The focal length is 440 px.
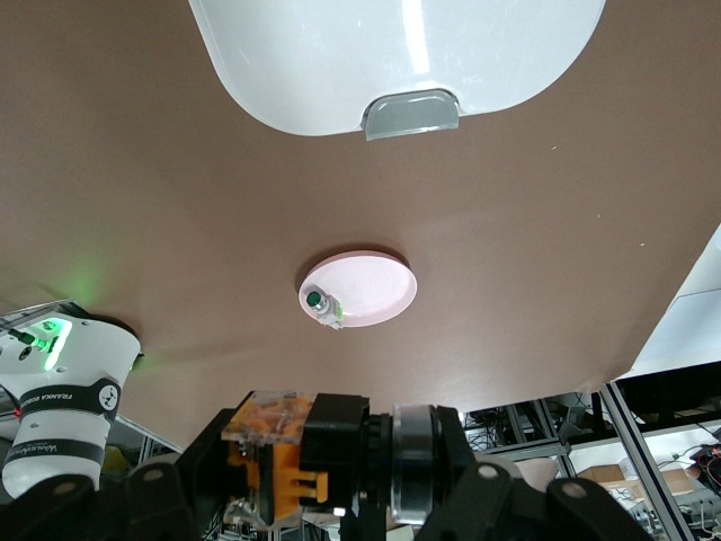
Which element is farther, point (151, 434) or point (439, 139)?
point (151, 434)

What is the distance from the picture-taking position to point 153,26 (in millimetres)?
371

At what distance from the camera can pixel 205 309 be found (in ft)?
2.276

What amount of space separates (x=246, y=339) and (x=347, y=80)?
0.595 m

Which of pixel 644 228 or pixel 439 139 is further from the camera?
pixel 644 228

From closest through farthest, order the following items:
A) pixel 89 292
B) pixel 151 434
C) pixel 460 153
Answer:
pixel 460 153, pixel 89 292, pixel 151 434

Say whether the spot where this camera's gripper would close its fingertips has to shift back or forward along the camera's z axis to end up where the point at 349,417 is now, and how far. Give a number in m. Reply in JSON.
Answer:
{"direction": "back", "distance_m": 0.031}

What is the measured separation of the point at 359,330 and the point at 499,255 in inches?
11.14

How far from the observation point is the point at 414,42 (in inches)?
9.99

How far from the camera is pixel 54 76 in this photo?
39.3 cm

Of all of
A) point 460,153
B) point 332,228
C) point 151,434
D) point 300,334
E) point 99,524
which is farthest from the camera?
point 151,434

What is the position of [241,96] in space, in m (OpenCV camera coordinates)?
(-0.077, -0.112, 0.273)

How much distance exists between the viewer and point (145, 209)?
523mm

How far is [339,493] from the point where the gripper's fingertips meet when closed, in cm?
4.1

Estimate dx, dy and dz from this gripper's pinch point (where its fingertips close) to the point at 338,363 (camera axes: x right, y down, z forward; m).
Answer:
(-0.041, 0.116, 0.722)

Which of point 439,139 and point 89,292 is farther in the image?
point 89,292

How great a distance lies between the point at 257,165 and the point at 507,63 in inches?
11.96

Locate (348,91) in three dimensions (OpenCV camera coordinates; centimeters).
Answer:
(-1.0, -11.6, 27.5)

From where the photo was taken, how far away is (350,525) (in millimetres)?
240

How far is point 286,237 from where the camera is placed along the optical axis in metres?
0.585

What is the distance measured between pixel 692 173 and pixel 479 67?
0.477 metres

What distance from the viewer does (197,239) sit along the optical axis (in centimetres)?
57.1

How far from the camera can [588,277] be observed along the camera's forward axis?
0.742 m

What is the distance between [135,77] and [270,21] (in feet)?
0.765

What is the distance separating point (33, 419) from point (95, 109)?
1.457ft

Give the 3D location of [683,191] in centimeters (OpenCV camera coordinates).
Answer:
(44.3, -11.7, 60.0)

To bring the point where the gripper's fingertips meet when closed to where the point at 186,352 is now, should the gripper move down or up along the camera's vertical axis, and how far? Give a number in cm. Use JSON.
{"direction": "down", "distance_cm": 7.6}
